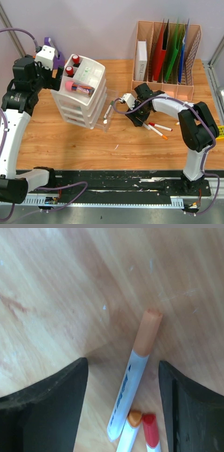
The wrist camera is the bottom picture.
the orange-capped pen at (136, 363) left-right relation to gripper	right
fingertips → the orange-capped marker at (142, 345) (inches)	1
